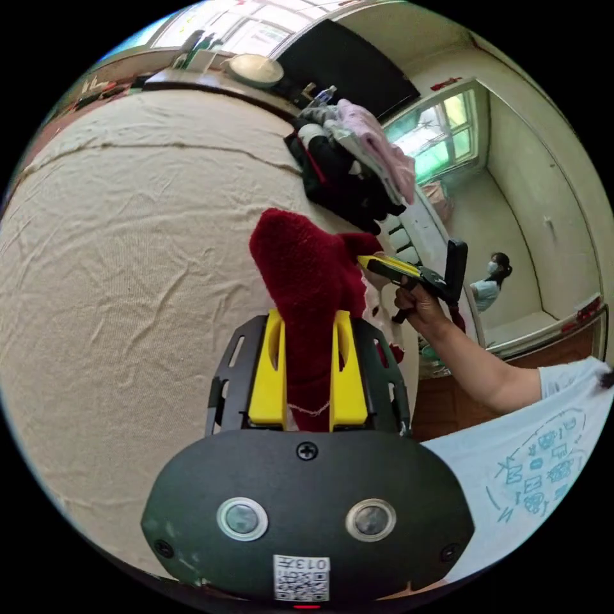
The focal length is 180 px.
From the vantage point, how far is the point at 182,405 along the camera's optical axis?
149 millimetres

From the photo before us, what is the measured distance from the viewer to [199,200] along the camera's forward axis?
0.225m

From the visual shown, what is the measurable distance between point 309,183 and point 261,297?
35.9 centimetres

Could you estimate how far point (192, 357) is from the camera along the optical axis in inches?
6.85

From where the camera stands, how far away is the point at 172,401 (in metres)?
0.143

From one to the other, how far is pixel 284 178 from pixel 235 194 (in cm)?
19.0

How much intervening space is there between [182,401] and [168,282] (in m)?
0.139

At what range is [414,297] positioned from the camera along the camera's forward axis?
1.054 ft

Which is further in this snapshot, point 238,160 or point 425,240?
point 425,240

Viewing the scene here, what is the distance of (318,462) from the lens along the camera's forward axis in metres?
0.043

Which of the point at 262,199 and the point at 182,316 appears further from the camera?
the point at 262,199

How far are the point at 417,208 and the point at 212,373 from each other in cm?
142.3

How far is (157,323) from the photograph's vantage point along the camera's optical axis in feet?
0.512

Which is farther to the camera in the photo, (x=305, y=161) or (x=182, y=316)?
(x=305, y=161)

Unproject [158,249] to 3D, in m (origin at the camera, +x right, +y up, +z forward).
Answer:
(-0.193, 0.077, 0.173)

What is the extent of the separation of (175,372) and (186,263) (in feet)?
0.443

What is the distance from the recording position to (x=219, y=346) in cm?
19.9

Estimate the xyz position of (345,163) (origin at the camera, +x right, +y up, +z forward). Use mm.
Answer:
(79, 331, 321)

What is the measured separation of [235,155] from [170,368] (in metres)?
0.449

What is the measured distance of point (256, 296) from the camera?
9.89 inches

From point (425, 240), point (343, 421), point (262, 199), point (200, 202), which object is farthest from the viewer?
point (425, 240)

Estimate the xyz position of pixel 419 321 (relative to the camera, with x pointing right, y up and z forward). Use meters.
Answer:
(0.233, -0.023, 0.342)

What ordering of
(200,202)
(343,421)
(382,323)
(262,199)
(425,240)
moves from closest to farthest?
(343,421) < (200,202) < (262,199) < (382,323) < (425,240)
